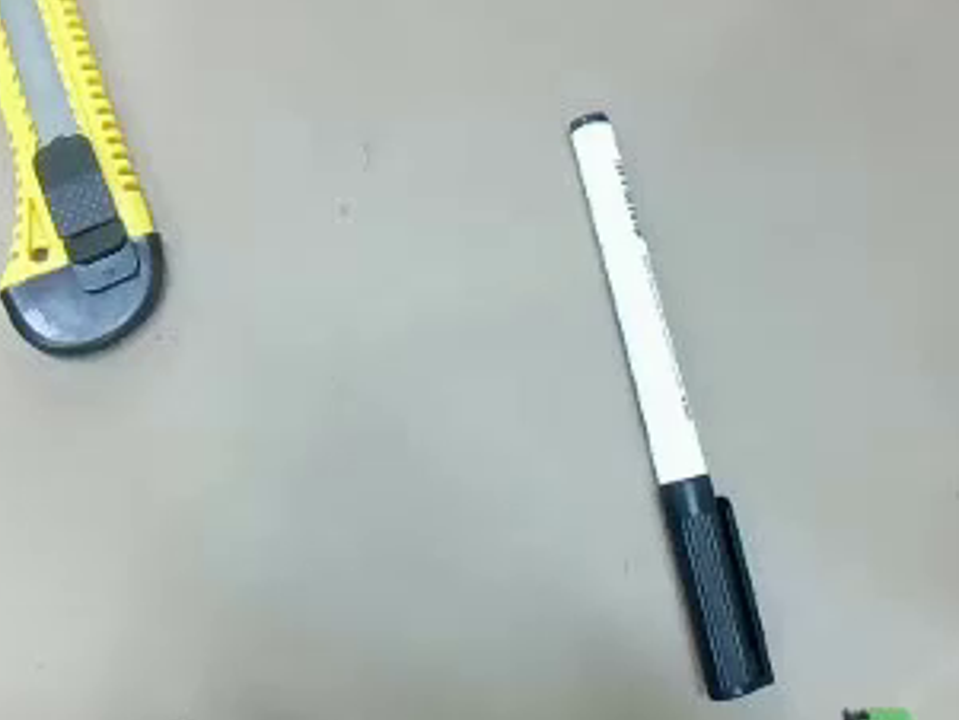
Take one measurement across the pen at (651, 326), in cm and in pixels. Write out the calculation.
True span ~ 14.1 cm
Edges: (600, 115), (743, 697)
Apparent span = sqrt((743 - 600)**2 + (697 - 115)**2) = 599 px
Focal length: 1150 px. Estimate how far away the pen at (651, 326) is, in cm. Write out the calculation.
Distance from the camera = focal length * true span / apparent span = 1150 * 14.1 / 599 = 27.1 cm
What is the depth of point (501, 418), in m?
0.258
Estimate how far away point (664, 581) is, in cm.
25.8
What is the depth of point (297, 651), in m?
0.246
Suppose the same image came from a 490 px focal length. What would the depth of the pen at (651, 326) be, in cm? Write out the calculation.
Distance from the camera = focal length * true span / apparent span = 490 * 14.1 / 599 = 11.5 cm
